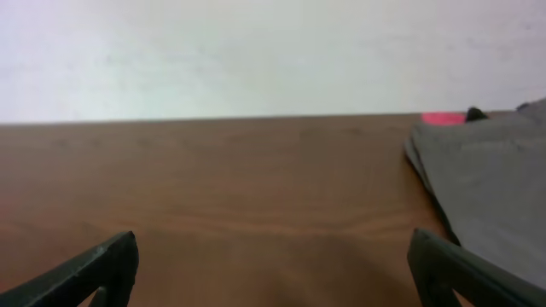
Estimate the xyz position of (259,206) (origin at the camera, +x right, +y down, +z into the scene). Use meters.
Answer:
(-0.014, 0.073, 0.370)

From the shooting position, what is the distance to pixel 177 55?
56.2 centimetres

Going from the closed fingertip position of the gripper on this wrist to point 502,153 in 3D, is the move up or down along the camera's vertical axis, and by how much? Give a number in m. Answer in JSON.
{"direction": "up", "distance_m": 0.033}

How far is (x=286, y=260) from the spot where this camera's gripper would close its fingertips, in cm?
21.5

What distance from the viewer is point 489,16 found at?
0.477 m

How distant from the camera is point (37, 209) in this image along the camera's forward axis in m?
0.394

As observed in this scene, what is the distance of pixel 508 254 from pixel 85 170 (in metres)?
0.596

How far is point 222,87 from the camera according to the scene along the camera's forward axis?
58.4 cm

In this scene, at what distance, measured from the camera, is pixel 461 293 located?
66mm

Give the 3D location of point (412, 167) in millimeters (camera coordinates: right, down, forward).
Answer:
(217, 23, 421)

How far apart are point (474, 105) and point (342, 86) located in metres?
0.272

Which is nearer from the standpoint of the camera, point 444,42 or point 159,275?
point 159,275

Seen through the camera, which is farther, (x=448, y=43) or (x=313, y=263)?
(x=448, y=43)

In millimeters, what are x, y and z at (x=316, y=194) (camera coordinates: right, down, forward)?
(63, 59, 383)

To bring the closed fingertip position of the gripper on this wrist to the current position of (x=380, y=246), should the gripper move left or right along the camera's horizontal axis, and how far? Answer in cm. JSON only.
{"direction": "right", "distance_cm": 12.0}

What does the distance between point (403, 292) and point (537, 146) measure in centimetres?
28.4

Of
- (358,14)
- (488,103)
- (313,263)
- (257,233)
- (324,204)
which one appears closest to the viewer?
(313,263)

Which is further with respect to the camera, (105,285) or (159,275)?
(159,275)

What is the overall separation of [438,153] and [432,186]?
64 millimetres

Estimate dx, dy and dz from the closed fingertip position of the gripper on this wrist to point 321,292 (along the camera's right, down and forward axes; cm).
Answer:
(4.8, 9.8, 16.6)

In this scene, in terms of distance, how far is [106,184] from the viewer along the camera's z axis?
437 mm

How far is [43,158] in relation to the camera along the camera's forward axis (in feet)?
1.732

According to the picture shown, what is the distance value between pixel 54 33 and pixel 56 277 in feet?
2.304

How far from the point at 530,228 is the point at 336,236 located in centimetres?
19.4

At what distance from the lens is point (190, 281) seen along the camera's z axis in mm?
279

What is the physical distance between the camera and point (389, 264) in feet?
0.920

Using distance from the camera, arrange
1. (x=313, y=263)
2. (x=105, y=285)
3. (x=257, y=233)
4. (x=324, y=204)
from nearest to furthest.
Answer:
(x=105, y=285) < (x=313, y=263) < (x=257, y=233) < (x=324, y=204)
